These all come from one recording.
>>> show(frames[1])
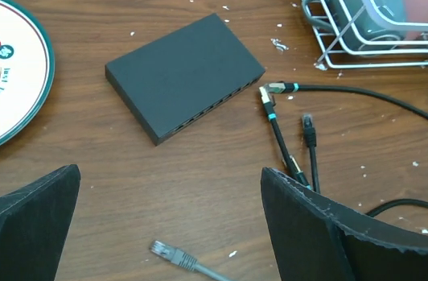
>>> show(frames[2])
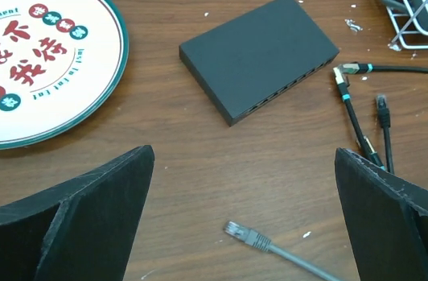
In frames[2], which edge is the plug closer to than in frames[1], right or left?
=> right
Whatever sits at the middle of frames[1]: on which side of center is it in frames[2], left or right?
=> right
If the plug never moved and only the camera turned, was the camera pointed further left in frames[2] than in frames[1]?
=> yes
